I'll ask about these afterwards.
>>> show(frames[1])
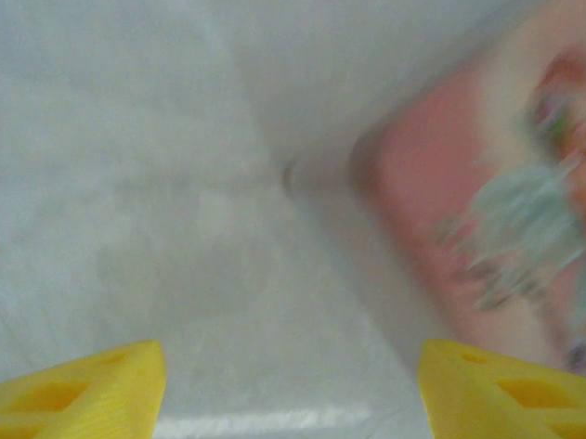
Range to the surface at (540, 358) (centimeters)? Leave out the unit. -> 12.1
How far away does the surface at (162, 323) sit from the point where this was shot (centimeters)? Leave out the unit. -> 16.0
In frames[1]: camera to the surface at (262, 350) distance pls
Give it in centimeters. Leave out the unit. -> 17.6
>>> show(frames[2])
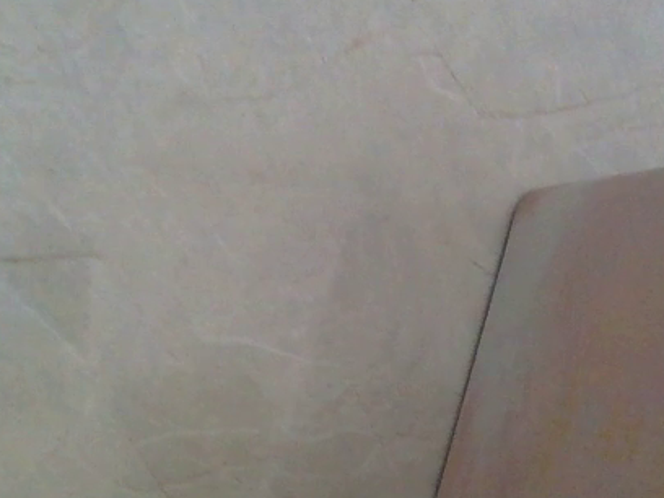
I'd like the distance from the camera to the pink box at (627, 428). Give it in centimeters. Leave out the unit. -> 11.4
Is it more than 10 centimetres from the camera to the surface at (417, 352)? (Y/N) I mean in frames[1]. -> Y
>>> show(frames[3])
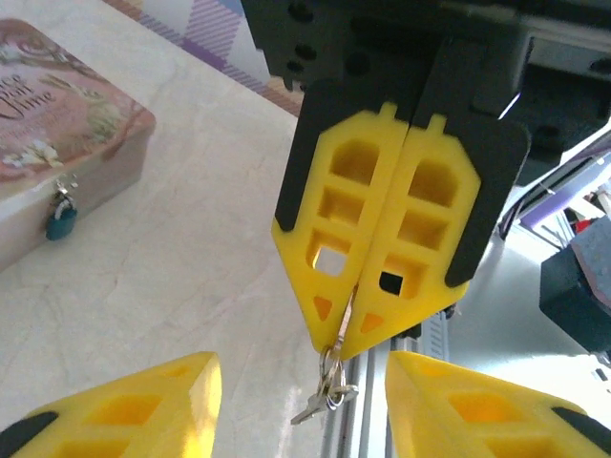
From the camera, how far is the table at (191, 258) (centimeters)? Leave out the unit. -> 40.2
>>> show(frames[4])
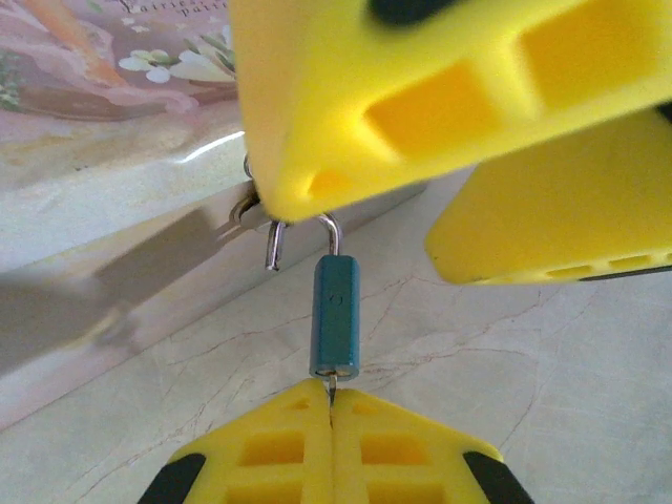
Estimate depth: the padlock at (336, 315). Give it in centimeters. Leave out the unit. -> 9.3
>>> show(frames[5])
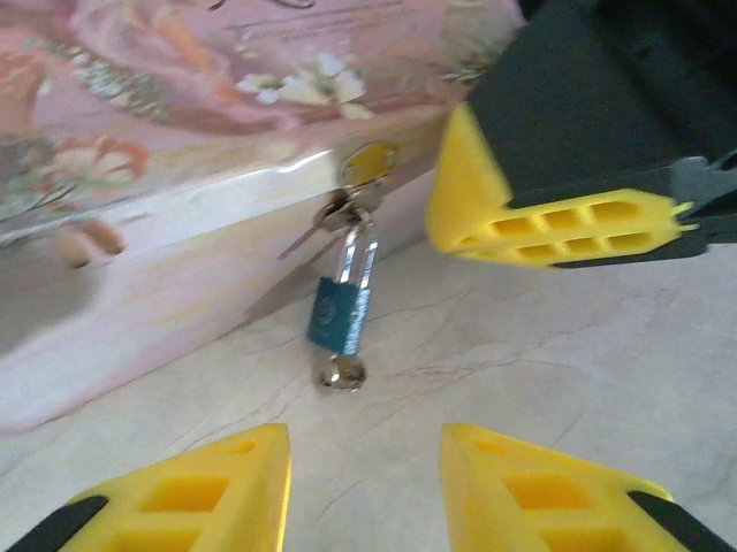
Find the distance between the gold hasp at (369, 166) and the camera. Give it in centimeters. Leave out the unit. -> 13.3
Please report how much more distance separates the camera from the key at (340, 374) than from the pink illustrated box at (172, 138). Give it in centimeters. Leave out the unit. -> 6.4
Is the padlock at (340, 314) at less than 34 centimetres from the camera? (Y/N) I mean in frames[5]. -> Y
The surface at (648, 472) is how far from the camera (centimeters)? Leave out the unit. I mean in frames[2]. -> 10.6
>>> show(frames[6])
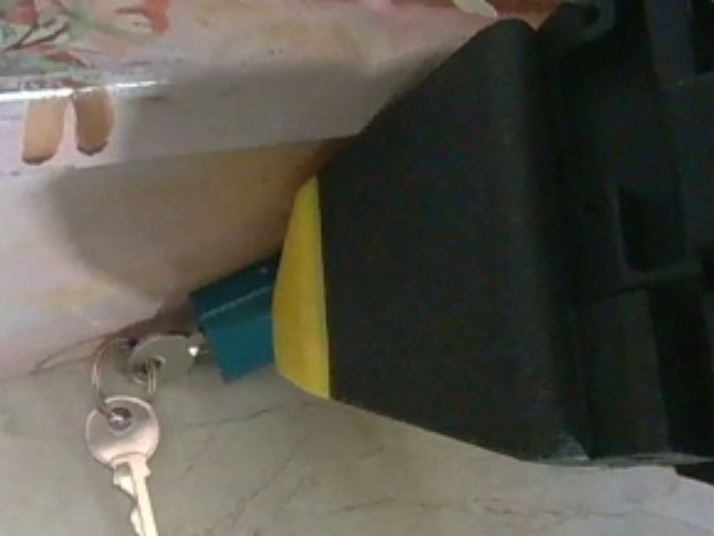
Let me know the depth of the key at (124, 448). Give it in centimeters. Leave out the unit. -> 17.8
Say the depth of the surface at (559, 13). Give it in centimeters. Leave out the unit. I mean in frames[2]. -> 17.3
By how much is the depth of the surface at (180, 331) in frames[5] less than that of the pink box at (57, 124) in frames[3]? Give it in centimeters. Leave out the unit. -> 17.2
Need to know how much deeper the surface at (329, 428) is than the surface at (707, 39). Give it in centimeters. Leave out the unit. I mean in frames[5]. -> 7.1
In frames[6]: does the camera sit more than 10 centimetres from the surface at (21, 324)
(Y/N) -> Y
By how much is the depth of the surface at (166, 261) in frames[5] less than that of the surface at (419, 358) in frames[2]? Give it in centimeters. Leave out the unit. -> 3.4
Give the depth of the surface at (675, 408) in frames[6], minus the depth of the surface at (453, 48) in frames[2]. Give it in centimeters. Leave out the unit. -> -3.3
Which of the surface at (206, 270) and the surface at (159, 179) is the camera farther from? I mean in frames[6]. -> surface at (206, 270)
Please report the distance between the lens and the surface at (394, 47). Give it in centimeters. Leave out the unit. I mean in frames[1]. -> 19.1
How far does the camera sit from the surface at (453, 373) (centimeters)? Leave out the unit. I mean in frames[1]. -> 7.6
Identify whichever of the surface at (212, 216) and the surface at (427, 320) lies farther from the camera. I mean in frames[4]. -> surface at (427, 320)
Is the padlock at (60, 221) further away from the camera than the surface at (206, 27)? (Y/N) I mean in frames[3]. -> N
